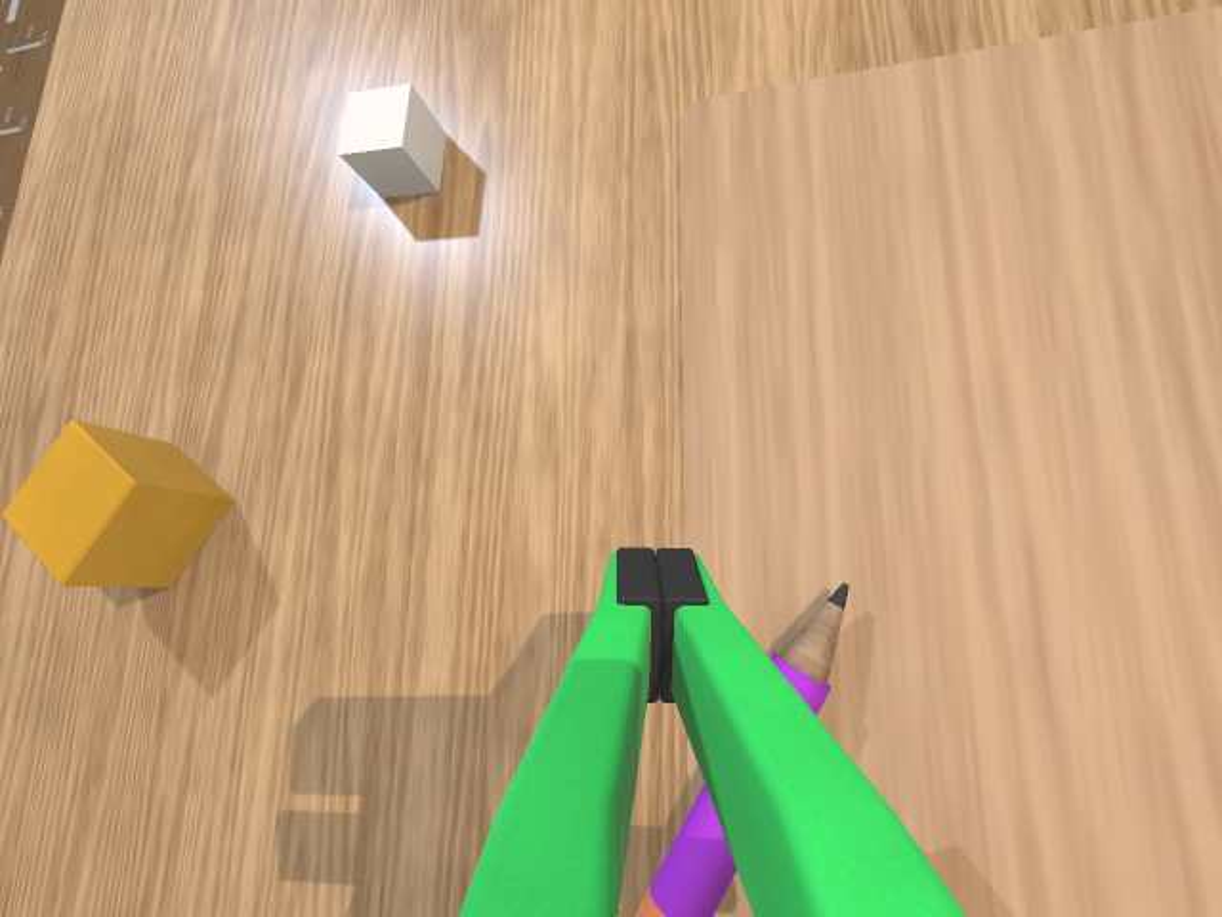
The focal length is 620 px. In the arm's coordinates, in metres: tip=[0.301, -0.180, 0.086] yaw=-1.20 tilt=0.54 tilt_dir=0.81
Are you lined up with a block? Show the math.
Block: pixel (115, 509)
Going straight down, the gripper lands at: (692, 592)
Offset right in the picture: about -0.201 m
Offset up in the picture: about 0.028 m
Picture right, in the arm's axes = (cos(yaw), sin(yaw)) = (cos(-1.20), sin(-1.20)) = (0.362, -0.932)
Picture up, in the arm's axes = (-sin(yaw), cos(yaw)) = (0.932, 0.362)
Move = offset right * picture right + offset up * picture up = -0.201 * (0.362, -0.932) + 0.028 * (0.932, 0.362) = (-0.047, 0.197) m
Goal = tip + move = (0.301, -0.180) + (-0.047, 0.197) = (0.254, 0.017) m
Distance to move = sqrt((-0.047)^2 + 0.197^2) = 0.203 m
Lined up (within 0.02 m)? 0.203 >= 0.02, so no
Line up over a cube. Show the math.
Cube: pixel (394, 142)
Going straight down, the gripper lands at: (692, 592)
Offset right in the picture: about -0.111 m
Offset up in the picture: about 0.173 m
Picture right, in the arm's axes = (cos(yaw), sin(yaw)) = (cos(-1.20), sin(-1.20)) = (0.362, -0.932)
Picture up, in the arm's axes = (-sin(yaw), cos(yaw)) = (0.932, 0.362)
Move = offset right * picture right + offset up * picture up = -0.111 * (0.362, -0.932) + 0.173 * (0.932, 0.362) = (0.121, 0.166) m
Goal = tip + move = (0.301, -0.180) + (0.121, 0.166) = (0.422, -0.014) m
Distance to move = sqrt(0.121^2 + 0.166^2) = 0.205 m
Lined up before moving (within 0.02 m)? 0.205 >= 0.02, so no
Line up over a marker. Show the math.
Marker: pixel (701, 837)
Going straight down, the gripper lands at: (692, 592)
Offset right in the picture: about 0.003 m
Offset up in the picture: about -0.068 m
Picture right, in the arm's axes = (cos(yaw), sin(yaw)) = (cos(-1.20), sin(-1.20)) = (0.362, -0.932)
Picture up, in the arm's axes = (-sin(yaw), cos(yaw)) = (0.932, 0.362)
Move = offset right * picture right + offset up * picture up = 0.003 * (0.362, -0.932) + (-0.068) * (0.932, 0.362) = (-0.062, -0.027) m
Goal = tip + move = (0.301, -0.180) + (-0.062, -0.027) = (0.239, -0.207) m
Distance to move = sqrt((-0.062)^2 + (-0.027)^2) = 0.068 m
Lined up before moving (within 0.02 m)? 0.068 >= 0.02, so no
